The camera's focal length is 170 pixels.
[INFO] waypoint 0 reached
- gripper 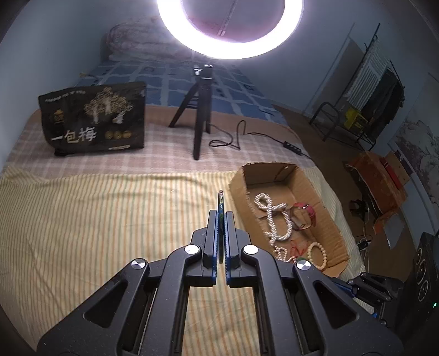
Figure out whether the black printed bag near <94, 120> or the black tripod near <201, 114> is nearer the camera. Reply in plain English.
The black printed bag is nearer the lens.
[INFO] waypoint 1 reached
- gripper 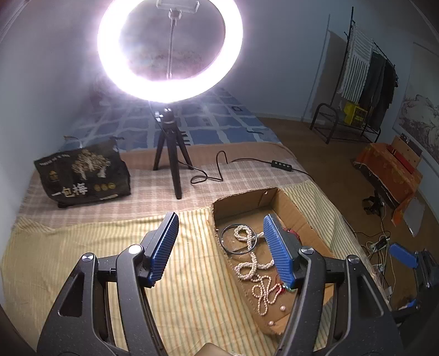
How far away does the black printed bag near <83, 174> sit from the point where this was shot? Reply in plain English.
Its depth is about 29.2 centimetres.
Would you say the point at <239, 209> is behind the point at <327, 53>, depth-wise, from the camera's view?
No.
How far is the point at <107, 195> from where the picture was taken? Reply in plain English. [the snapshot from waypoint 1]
I'd say 34.1 centimetres.
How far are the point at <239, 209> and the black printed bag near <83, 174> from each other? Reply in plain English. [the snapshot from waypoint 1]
approx 36.0 centimetres
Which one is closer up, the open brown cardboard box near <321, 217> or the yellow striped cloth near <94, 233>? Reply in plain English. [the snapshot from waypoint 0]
That would be the yellow striped cloth.
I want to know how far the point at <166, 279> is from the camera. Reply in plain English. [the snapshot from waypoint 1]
Around 25.0 centimetres.
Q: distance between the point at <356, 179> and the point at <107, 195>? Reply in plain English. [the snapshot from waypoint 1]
Roughly 170.9 centimetres.
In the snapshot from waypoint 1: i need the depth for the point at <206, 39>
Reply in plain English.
About 22.5 centimetres.
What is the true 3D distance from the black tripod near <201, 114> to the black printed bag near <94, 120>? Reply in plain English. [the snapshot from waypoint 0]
Roughly 22.1 centimetres in a straight line.
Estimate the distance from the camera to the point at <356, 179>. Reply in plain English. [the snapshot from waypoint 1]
It's 117.4 centimetres away.
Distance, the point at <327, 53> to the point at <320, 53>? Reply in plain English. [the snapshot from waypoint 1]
Somewhere around 13.4 centimetres.
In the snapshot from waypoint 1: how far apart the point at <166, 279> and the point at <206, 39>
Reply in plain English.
About 42.3 centimetres apart.
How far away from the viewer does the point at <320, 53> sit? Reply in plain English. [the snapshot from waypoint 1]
Estimated at 134.9 centimetres.
